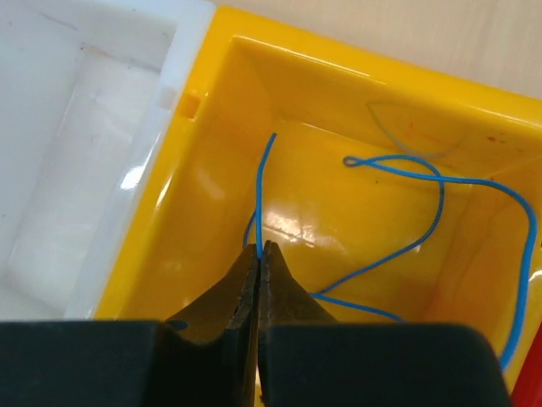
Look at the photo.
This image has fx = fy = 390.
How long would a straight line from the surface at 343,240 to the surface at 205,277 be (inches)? 2.6
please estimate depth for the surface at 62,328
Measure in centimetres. 3.4
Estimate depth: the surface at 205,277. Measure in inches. 6.7
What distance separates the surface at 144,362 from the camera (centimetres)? 3.2
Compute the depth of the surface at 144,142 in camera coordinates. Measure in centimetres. 12.6
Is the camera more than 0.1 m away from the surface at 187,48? Yes
